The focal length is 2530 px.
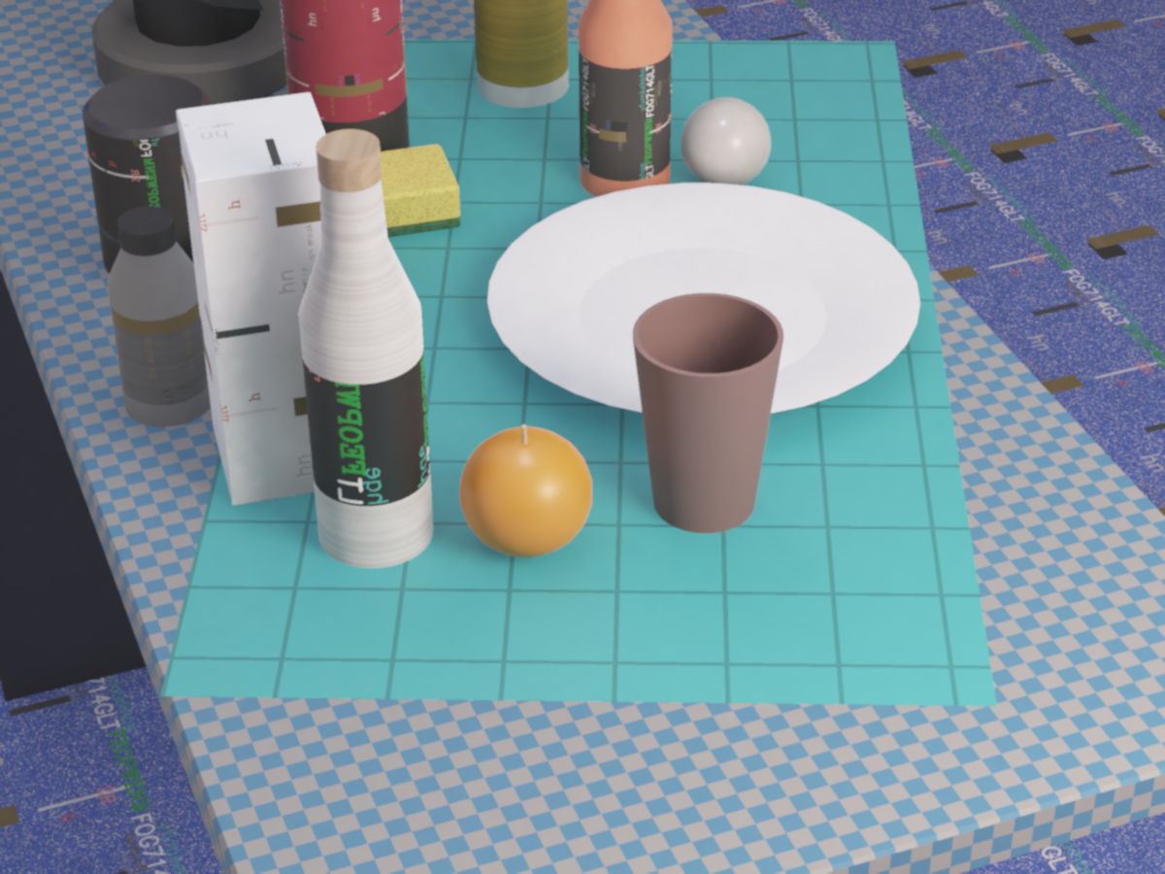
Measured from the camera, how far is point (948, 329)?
1473 mm

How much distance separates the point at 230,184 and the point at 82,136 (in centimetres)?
47.0

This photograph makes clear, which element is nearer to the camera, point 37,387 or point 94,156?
point 94,156

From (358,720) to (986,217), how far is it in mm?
2232

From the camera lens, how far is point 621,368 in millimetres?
1434

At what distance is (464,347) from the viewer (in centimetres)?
146.2

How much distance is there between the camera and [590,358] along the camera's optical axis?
1.438 meters

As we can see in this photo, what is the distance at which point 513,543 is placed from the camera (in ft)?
4.190

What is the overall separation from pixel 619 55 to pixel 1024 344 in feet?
5.319

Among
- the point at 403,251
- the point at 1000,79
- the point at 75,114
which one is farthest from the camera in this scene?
the point at 1000,79

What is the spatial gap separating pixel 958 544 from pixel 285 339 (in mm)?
362

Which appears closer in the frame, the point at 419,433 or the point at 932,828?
the point at 932,828

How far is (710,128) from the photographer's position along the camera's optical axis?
61.76 inches

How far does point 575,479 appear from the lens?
127.7 centimetres

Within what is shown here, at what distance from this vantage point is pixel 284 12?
157.3 centimetres

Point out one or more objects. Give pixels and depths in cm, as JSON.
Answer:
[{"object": "cup", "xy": [706, 411], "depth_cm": 126.3}, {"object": "box", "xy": [254, 280], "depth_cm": 126.6}]

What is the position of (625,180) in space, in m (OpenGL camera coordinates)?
(0.027, 0.161, -1.583)

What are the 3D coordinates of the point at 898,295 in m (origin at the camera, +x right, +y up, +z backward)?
(0.184, 0.082, -1.472)
